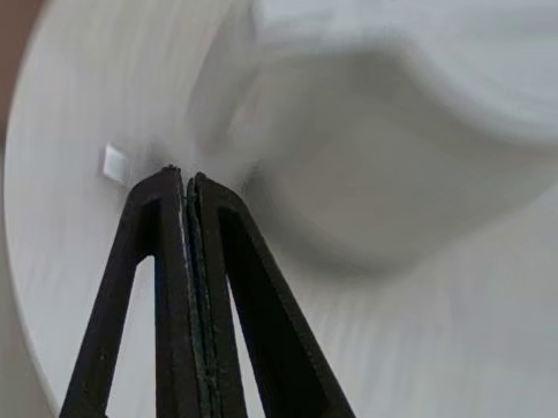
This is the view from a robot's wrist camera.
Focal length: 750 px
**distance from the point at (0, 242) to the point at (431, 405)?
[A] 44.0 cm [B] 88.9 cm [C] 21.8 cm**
B

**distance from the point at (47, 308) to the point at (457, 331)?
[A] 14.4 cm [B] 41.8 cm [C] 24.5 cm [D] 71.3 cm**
C

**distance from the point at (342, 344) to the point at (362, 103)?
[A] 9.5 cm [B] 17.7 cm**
B

